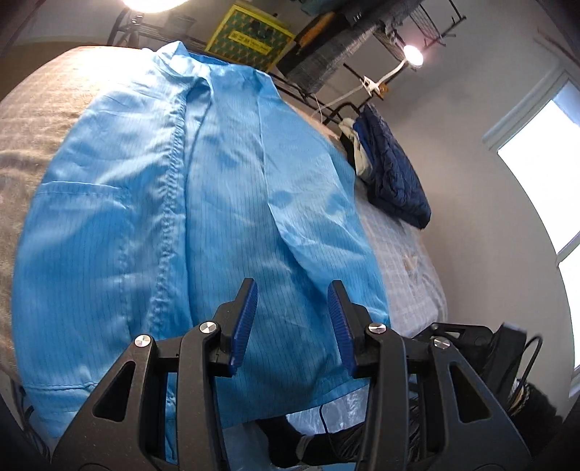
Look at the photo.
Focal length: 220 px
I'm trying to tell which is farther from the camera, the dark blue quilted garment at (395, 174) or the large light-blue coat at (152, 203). dark blue quilted garment
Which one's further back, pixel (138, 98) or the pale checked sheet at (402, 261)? pale checked sheet at (402, 261)
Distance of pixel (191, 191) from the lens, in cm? 20.7
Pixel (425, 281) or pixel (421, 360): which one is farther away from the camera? pixel (425, 281)
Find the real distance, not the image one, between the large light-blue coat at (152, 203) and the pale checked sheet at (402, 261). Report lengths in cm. 49.2
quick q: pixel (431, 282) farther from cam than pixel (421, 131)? no
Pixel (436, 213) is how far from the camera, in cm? 113.2
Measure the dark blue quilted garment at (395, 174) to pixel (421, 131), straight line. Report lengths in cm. 115.5
